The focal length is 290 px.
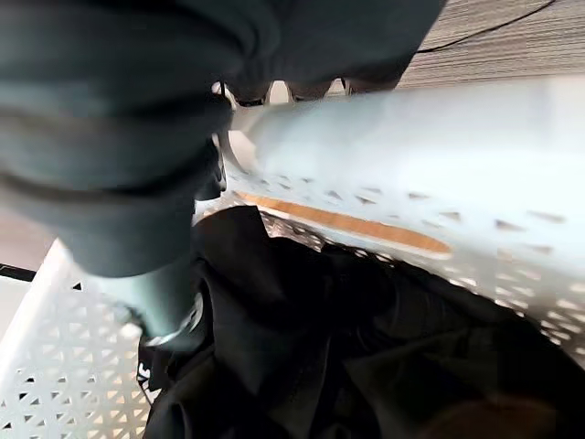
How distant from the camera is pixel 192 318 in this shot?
103mm

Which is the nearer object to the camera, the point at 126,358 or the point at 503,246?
the point at 503,246

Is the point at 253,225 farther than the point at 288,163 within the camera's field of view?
Yes

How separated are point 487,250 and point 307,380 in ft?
0.221

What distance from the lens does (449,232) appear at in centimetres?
7.8

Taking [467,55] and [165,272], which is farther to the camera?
[467,55]

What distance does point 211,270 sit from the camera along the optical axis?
0.118 meters

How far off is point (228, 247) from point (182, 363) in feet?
0.164

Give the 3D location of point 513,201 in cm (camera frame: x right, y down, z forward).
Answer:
(4.6, -0.6, 5.7)

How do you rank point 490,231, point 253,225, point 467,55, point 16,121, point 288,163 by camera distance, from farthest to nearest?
1. point 467,55
2. point 253,225
3. point 288,163
4. point 490,231
5. point 16,121

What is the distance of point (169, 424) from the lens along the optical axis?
0.098m

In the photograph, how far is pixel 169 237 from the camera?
2.84 inches

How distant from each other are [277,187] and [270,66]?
0.140 feet

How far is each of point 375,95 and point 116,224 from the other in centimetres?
7.0

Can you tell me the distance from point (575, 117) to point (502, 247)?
0.032m

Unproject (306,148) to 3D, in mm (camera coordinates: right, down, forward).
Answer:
(8, -25, 86)

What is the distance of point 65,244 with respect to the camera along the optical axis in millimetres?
63

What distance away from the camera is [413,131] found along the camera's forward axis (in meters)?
0.066

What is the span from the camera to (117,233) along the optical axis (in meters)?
0.063

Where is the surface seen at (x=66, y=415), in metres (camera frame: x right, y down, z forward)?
(-0.132, 0.113, 0.178)

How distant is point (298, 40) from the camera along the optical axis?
2.47 inches

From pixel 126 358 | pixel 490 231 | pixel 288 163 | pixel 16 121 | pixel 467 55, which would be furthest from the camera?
pixel 467 55

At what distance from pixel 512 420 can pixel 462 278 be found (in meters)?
0.046
